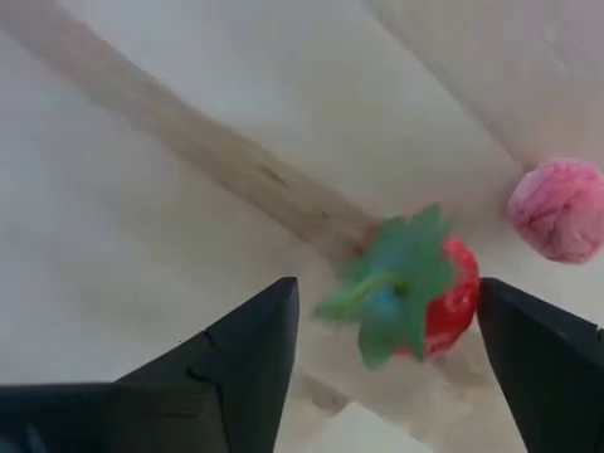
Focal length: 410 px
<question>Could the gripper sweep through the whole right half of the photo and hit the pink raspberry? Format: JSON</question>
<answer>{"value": "yes"}</answer>
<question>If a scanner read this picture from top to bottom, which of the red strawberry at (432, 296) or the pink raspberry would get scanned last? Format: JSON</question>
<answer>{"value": "the red strawberry"}</answer>
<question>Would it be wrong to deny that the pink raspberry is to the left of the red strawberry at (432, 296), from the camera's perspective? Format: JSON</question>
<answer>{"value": "no"}</answer>
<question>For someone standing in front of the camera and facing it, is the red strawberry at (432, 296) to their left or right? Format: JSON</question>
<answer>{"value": "left"}</answer>
